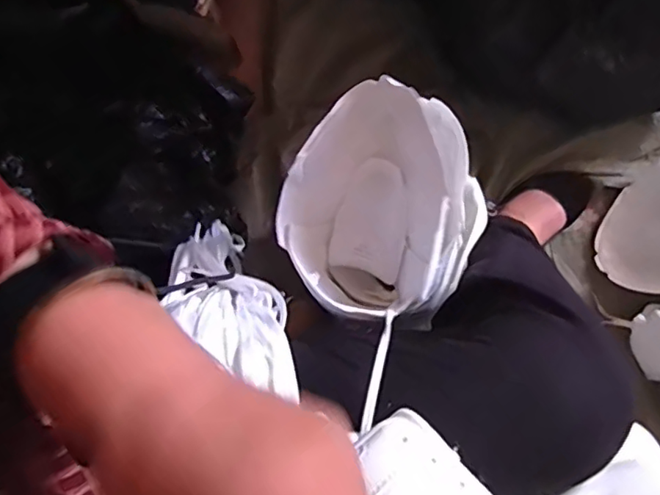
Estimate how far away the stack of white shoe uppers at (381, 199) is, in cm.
56.6
